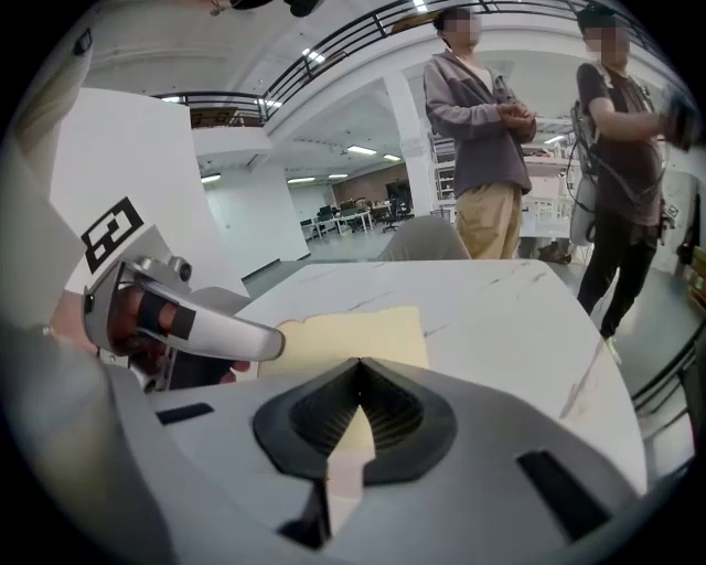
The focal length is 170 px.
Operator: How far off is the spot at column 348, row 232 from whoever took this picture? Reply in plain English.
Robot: Along the camera's viewing axis, the spot at column 348, row 232 is 5.21 meters out.
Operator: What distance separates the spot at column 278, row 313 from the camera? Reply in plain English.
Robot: The distance between the lens and the spot at column 278, row 313 is 0.34 meters.
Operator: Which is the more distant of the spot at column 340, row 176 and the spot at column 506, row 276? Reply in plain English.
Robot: Between the spot at column 340, row 176 and the spot at column 506, row 276, the object deeper in the scene is the spot at column 340, row 176.
